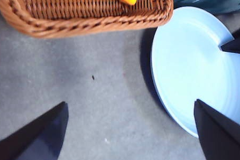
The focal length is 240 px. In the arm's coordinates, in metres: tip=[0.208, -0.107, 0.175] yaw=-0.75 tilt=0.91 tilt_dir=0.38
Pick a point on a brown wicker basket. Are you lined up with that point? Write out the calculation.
Brown wicker basket: at (38, 23)
Spot straight below the gripper: (58, 136)
Offset right in the picture ≈ -0.044 m
Offset up in the picture ≈ 0.084 m
Picture right, in the arm's axes = (cos(yaw), sin(yaw)) = (cos(-0.75), sin(-0.75)) = (0.732, -0.682)
Picture up, in the arm's axes = (-sin(yaw), cos(yaw)) = (0.682, 0.732)
Move = offset right × picture right + offset up × picture up = -0.044 × (0.732, -0.682) + 0.084 × (0.682, 0.732) = (0.025, 0.091) m
Target = tip + move = (0.208, -0.107) + (0.025, 0.091) = (0.233, -0.016) m
Distance to move = √(0.025² + 0.091²) = 0.094 m
Lined up (within 0.02 m)? 0.094 ≥ 0.02, so no
